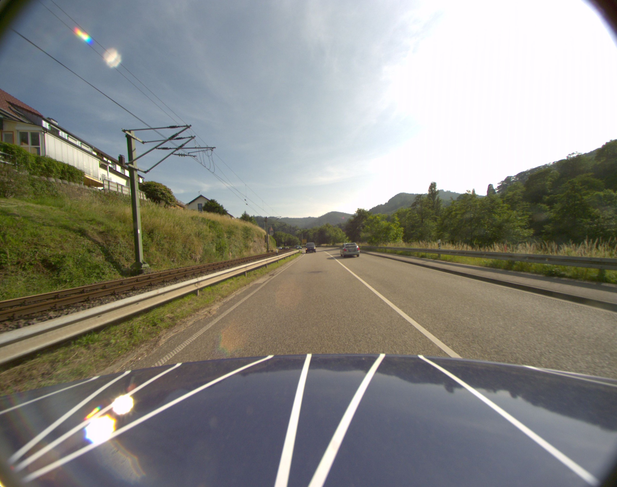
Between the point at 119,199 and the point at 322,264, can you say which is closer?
the point at 322,264

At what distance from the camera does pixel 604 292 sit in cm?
527

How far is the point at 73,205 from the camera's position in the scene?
541 inches

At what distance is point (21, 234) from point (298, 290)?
11.4 meters

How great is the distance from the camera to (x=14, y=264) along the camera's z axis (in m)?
7.54

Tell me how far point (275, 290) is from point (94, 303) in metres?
4.90

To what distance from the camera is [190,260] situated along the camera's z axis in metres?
16.8

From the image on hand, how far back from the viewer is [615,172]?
73.2 meters

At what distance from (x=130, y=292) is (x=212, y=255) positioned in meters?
14.2

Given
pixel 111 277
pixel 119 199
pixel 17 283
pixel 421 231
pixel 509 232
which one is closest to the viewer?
pixel 17 283

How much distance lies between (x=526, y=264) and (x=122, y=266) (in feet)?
59.4

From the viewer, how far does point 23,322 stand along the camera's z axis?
4.03 meters

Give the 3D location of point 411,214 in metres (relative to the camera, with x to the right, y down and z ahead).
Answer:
(24.81, -7.74, 52.89)

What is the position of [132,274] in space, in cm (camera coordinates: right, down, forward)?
(-906, 146, 1110)

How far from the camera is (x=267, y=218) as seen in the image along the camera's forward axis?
46.3 m

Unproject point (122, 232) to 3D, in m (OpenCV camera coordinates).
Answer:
(-10.54, -0.75, 12.17)

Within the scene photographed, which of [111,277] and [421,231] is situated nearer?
[111,277]

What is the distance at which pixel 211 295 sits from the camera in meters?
6.56

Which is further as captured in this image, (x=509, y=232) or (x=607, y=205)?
(x=607, y=205)

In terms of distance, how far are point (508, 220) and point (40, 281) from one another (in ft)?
138

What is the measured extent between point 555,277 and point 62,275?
17.5m

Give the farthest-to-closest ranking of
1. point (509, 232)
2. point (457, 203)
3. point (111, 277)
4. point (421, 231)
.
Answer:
point (421, 231) > point (457, 203) > point (509, 232) > point (111, 277)

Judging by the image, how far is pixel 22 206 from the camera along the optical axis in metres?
10.9
